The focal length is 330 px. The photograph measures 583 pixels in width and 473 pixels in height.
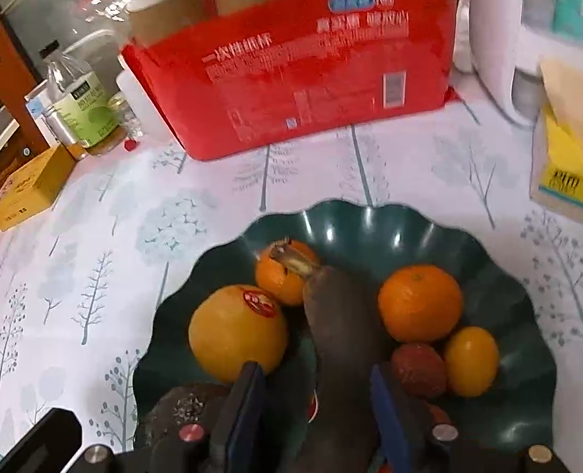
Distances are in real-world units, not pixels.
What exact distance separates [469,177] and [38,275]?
18.31 inches

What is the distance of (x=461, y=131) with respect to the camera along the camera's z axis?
0.921 feet

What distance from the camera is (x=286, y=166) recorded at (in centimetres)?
29.6

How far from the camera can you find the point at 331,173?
0.911ft

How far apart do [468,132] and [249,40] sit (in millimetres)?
215

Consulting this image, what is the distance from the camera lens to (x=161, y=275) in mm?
255

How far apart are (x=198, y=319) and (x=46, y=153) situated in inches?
18.40

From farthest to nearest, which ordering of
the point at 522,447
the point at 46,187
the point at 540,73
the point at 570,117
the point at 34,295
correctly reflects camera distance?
the point at 46,187 > the point at 34,295 > the point at 540,73 > the point at 570,117 > the point at 522,447

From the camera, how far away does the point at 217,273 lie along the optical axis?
21.4 cm

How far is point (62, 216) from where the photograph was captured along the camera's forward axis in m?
0.37

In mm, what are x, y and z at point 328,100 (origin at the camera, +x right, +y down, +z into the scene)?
(31, -125, 281)

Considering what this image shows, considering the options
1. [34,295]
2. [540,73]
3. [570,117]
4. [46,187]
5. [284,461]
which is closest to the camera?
[284,461]

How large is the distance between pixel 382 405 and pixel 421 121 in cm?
28.7

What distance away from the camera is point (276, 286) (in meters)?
0.18

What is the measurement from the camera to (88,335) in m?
0.24

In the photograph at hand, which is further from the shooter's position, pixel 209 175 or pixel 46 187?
pixel 46 187

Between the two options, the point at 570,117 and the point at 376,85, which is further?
the point at 376,85

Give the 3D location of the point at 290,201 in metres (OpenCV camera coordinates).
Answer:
(-0.001, -0.029, 0.268)

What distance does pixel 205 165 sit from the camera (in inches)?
12.95

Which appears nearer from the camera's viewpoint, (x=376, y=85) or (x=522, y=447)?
(x=522, y=447)

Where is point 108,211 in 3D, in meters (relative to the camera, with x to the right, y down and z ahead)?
(-0.208, -0.035, 0.334)

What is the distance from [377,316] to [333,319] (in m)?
0.03

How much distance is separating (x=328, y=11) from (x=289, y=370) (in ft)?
0.83
